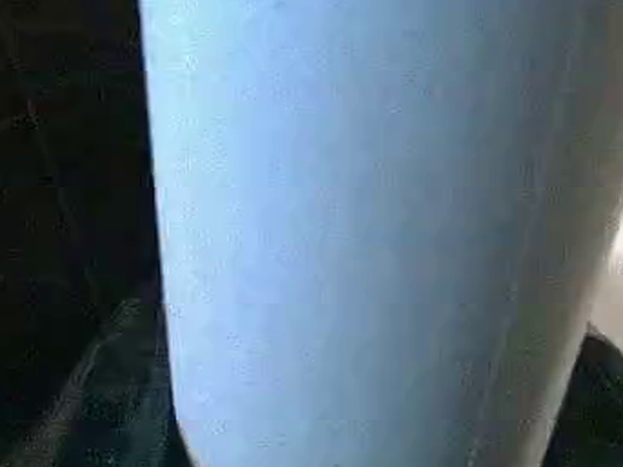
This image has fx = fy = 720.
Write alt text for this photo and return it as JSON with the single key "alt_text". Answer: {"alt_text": "Blurry close-up of a large pale object filling the middle of the view, with dark areas on either side."}
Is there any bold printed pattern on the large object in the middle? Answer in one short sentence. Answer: No, its surface looks plain, with no bold printed pattern.
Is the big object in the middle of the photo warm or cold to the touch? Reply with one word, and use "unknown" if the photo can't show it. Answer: Unknown
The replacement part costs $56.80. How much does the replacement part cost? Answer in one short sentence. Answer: The replacement part costs $56.80.
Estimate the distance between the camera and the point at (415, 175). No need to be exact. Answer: 50 mm
